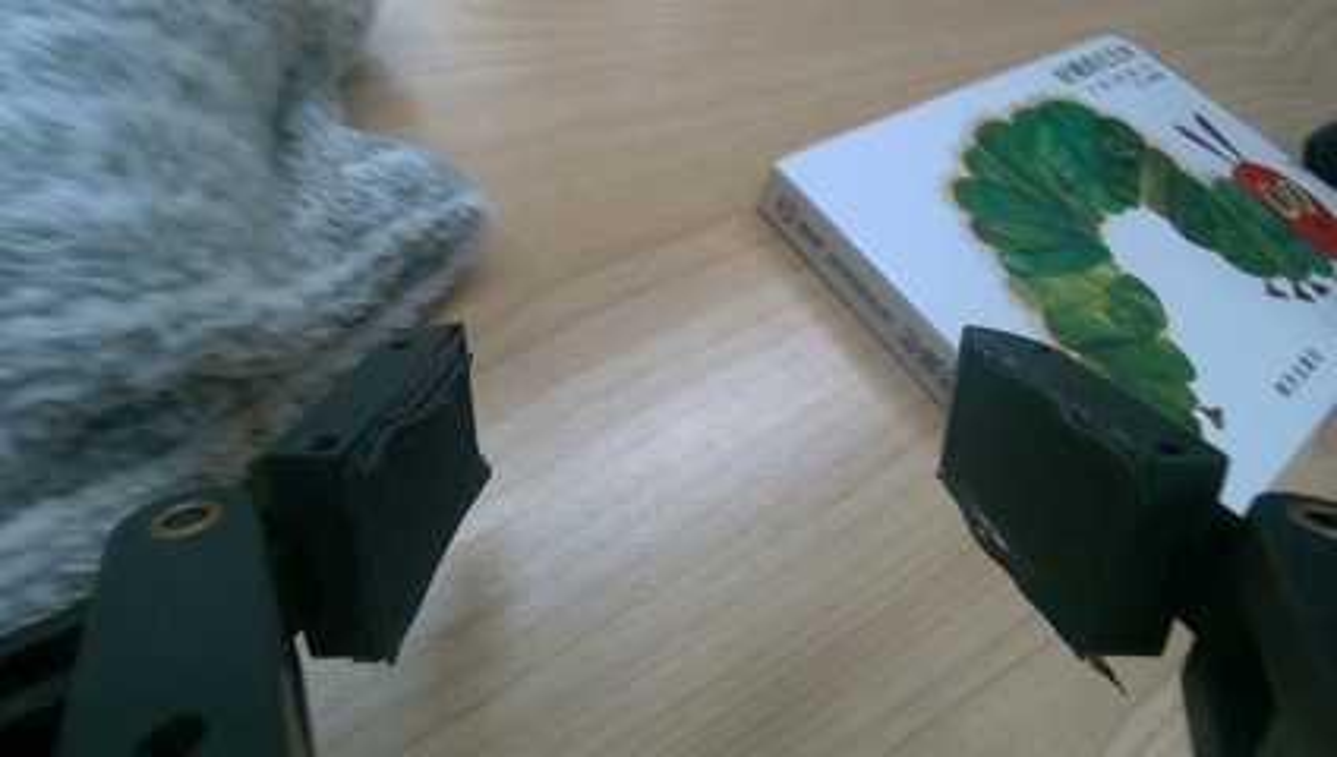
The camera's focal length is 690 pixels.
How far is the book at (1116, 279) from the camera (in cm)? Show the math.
Actual size ~ 13.0 cm
Opposite edges: (891, 116), (1317, 425)
Apparent size = sqrt((1317 - 891)**2 + (425 - 116)**2) = 526 px
Distance from the camera = focal length * actual size / apparent size = 690 * 13.0 / 526 = 17.1 cm
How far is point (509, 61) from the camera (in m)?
0.200
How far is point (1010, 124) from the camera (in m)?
0.203
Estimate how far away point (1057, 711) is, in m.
0.133
